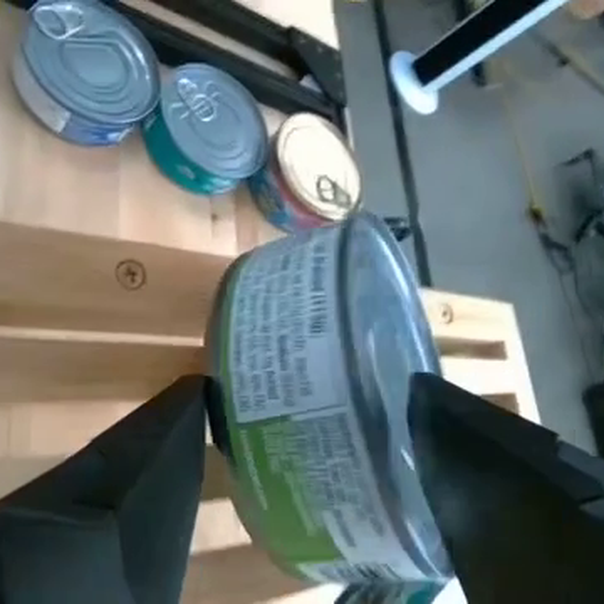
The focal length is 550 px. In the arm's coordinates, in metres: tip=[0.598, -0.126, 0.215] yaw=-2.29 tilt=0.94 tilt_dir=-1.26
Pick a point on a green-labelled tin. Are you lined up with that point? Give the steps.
Green-labelled tin: pixel (321, 403)
Spot straight below the gripper: (317, 395)
Offset right in the image ≈ -0.009 m
Offset up in the image ≈ -0.005 m
Image right, in the arm's axes = (cos(yaw), sin(yaw)) = (cos(-2.29), sin(-2.29)) = (-0.659, -0.752)
Image up, in the arm's axes = (-sin(yaw), cos(yaw)) = (0.752, -0.659)
Move = offset right × image right + offset up × image up = -0.009 × (-0.659, -0.752) + (-0.005) × (0.752, -0.659) = (0.002, 0.010) m
Target = tip + move = (0.598, -0.126) + (0.002, 0.010) = (0.600, -0.116) m
Distance to move = √(0.002² + 0.010²) = 0.010 m
Lined up (within 0.02 m)? 0.010 < 0.02, so yes
